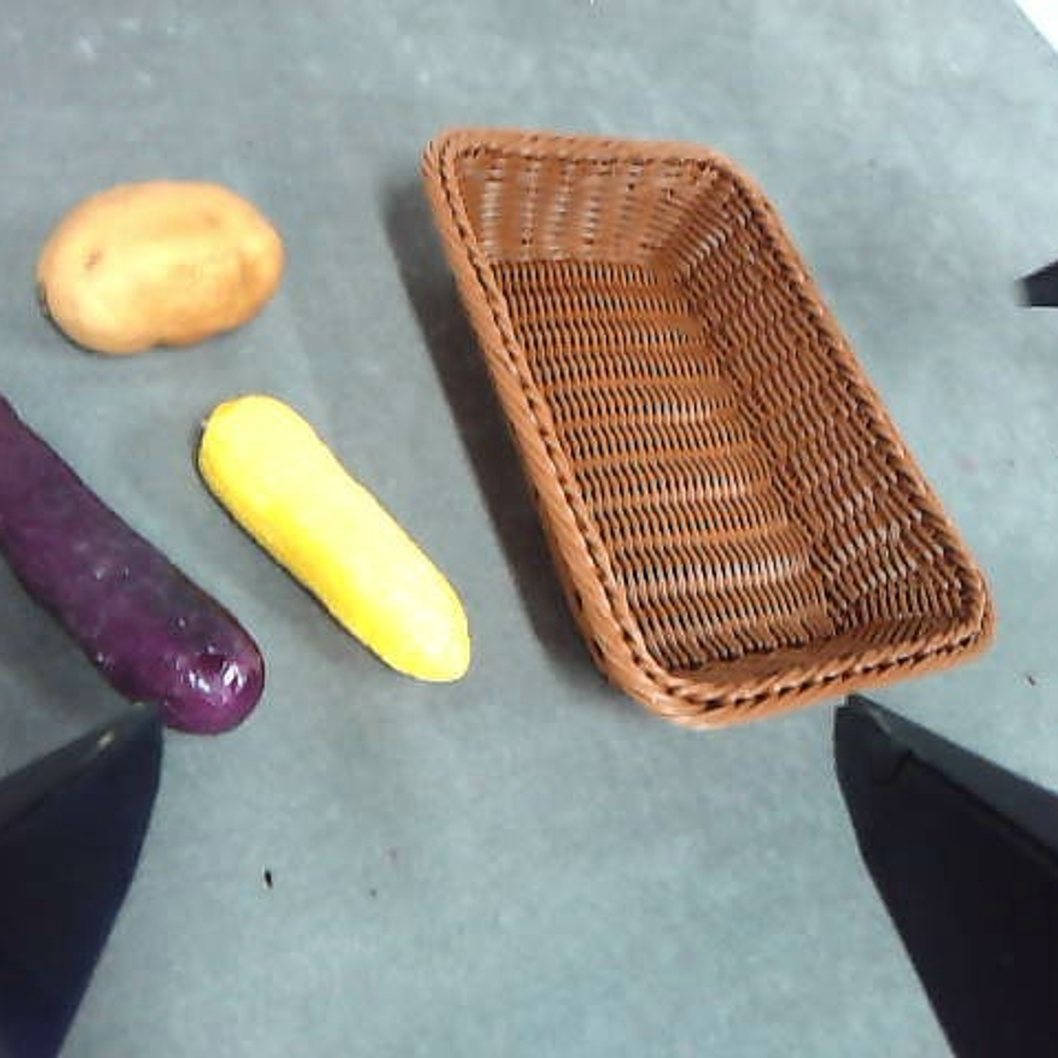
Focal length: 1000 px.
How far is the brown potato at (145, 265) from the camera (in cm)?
37.7
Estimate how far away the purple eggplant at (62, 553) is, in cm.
31.9
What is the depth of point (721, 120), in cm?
66.2
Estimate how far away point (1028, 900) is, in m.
0.09
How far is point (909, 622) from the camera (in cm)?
43.7
